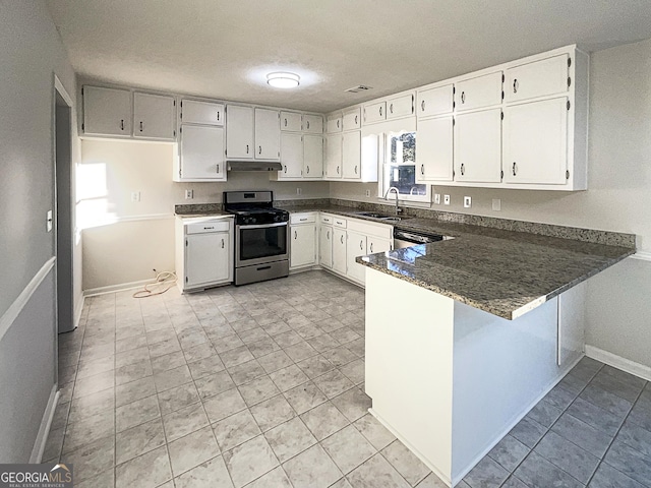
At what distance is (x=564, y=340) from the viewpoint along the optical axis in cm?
256

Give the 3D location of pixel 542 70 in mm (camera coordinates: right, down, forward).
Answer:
(1740, -1389, 2799)

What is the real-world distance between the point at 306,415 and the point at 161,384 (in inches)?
43.9

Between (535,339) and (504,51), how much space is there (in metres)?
2.21

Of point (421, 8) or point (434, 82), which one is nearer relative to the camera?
point (421, 8)

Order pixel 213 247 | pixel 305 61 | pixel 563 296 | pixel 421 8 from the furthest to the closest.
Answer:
pixel 213 247
pixel 305 61
pixel 563 296
pixel 421 8

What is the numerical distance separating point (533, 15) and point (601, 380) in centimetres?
257

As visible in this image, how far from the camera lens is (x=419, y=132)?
3941 millimetres

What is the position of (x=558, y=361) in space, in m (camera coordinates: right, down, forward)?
(1.67, 0.84, 2.51)

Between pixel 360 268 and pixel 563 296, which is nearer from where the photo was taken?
pixel 563 296

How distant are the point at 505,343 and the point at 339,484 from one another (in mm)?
1132

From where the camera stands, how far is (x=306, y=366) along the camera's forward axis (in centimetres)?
274

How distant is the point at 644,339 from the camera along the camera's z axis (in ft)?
8.65

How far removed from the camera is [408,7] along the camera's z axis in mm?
2111

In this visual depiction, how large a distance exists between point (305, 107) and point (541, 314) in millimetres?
4139

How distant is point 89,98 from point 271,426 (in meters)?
3.90

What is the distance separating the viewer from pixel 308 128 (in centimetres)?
543

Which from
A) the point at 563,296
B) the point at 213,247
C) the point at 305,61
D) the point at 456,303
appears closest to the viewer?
the point at 456,303

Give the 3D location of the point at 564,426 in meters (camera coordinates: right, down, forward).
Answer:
(1.42, 1.09, 2.09)

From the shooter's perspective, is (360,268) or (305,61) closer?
(305,61)

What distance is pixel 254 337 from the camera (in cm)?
326

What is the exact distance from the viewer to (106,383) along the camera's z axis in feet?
8.25

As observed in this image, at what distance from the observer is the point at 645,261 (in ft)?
8.49
